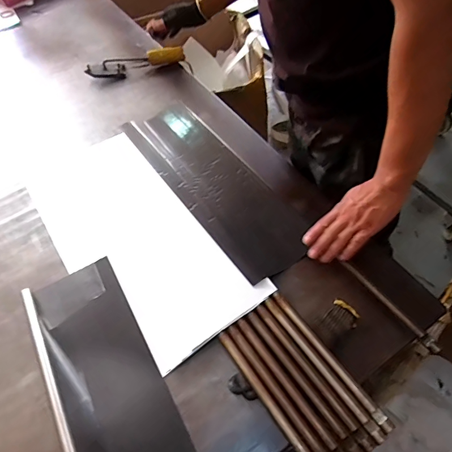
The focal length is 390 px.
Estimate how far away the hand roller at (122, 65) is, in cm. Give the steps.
Edge pixels: (86, 74), (184, 53)
Physical size ≈ 28.2 cm
Size in pixels = √((184 − 86)² + (74 − 53)²) = 100 px
Distance from the camera = focal length × physical size ÷ size in pixels = 390 × 28.2 ÷ 100 = 110.0 cm
